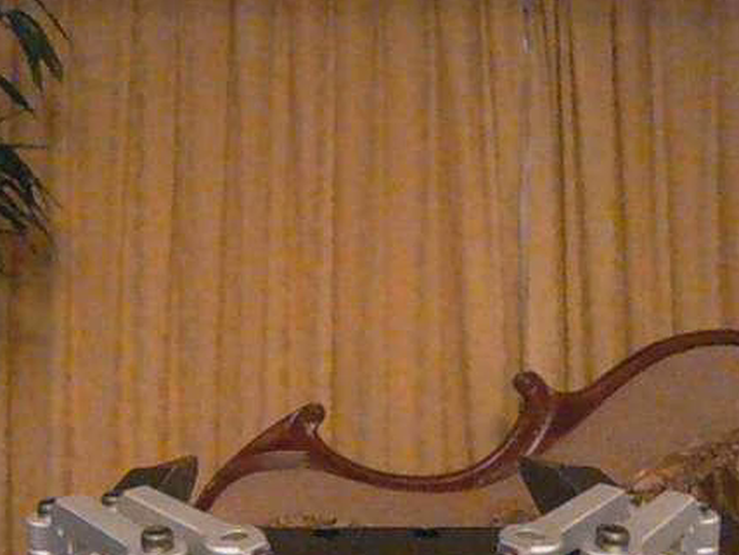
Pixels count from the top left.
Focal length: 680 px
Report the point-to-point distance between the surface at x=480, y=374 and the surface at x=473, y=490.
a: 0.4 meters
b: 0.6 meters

b

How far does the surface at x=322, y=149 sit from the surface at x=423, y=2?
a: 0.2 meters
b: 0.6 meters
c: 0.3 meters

b

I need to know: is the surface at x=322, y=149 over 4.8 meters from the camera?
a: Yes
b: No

b

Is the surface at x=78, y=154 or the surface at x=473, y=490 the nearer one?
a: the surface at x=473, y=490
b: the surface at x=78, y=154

a

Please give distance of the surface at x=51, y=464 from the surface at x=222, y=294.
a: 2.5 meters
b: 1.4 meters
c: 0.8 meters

c

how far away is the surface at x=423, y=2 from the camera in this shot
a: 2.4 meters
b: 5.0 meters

a

